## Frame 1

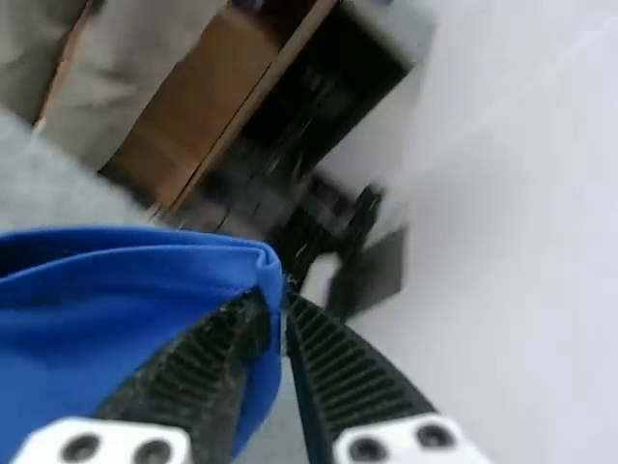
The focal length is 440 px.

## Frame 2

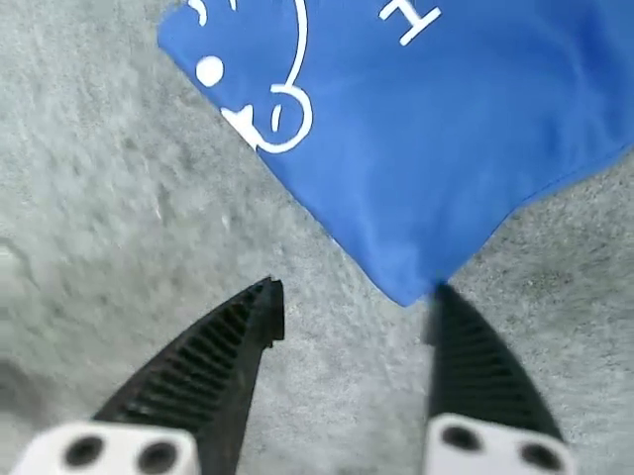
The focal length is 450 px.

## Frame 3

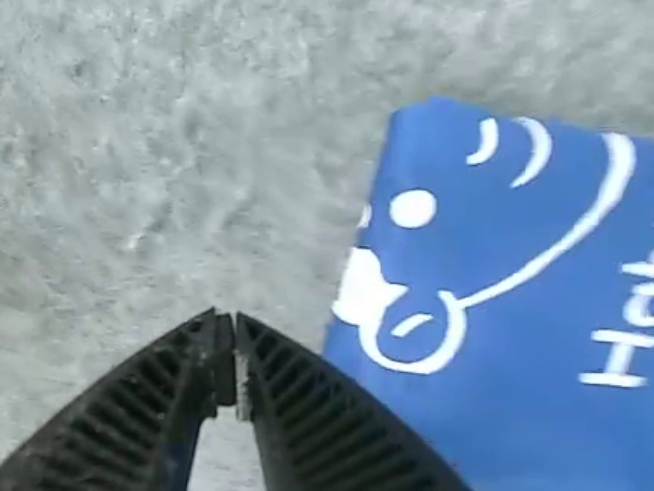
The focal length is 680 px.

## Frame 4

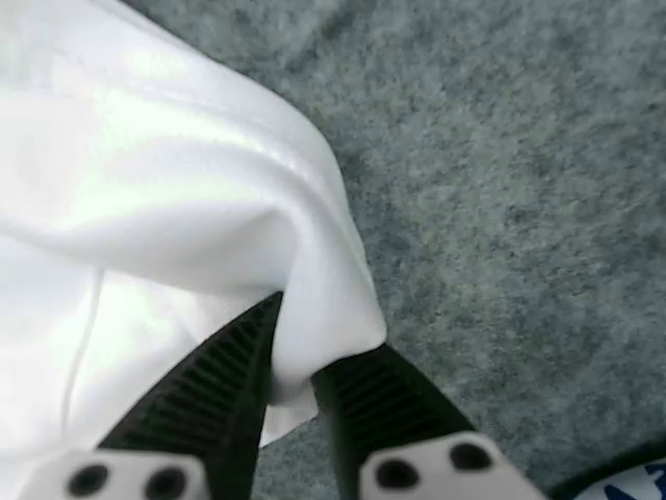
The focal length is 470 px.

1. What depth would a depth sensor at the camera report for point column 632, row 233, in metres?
0.112 meters
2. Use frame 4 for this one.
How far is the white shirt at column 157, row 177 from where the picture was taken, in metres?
0.096 meters
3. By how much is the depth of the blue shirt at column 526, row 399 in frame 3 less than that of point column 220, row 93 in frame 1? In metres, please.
0.715 meters
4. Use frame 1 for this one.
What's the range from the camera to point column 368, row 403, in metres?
0.087 meters
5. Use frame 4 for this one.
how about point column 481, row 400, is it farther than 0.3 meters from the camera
No
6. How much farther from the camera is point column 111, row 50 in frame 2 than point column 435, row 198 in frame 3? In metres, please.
0.032 meters
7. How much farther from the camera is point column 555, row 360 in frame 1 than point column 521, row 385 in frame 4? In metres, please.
0.445 meters
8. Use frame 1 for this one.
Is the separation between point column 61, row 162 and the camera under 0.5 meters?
Yes
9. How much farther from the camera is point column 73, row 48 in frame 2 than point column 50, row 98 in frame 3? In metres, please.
0.030 meters
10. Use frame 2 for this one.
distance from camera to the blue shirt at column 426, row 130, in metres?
0.187 meters
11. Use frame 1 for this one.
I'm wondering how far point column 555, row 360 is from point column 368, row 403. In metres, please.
0.601 meters
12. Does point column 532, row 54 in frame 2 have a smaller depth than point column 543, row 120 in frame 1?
Yes
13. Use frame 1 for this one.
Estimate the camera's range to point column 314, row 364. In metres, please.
0.098 meters
